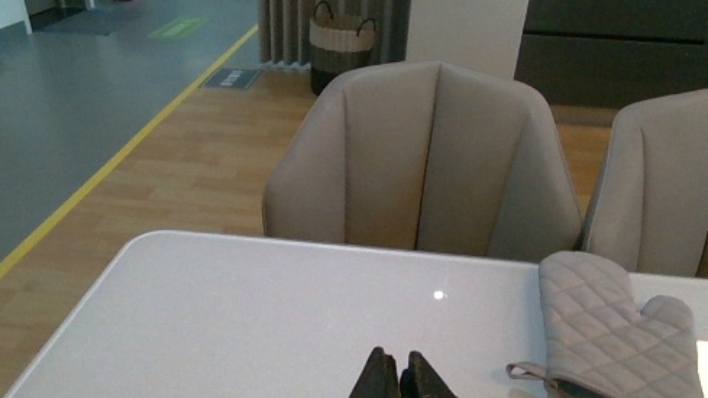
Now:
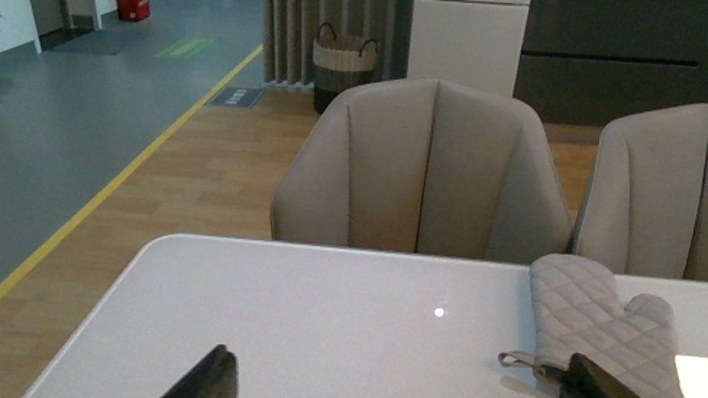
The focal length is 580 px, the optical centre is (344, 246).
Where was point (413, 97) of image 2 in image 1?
[413, 81]
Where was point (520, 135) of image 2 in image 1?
[527, 122]
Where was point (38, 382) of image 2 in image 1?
out of view
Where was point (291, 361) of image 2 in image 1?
[282, 371]
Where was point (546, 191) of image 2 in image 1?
[555, 183]
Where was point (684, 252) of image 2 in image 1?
[699, 246]
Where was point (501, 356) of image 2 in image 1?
[509, 367]
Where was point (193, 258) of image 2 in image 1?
[179, 256]
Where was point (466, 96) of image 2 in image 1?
[470, 80]
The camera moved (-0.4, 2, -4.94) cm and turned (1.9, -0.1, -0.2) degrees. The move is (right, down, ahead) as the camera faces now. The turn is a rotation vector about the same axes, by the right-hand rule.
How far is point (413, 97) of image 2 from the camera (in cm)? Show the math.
In image 1: (413, 81)
Lens distortion: small
With the camera's turn undone = (413, 81) rotated by (-1.9, 0.1, 0.2) degrees = (414, 102)
Shift in y = 102 − 97 = 5 px, too small to triangulate
Estimated depth ≈ 90.5 cm
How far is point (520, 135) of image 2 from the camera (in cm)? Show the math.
In image 1: (527, 122)
Lens distortion: small
With the camera's turn undone = (527, 122) rotated by (-1.9, 0.1, 0.2) degrees = (527, 143)
Shift in y = 143 − 135 = 8 px, too small to triangulate
Estimated depth ≈ 86.6 cm
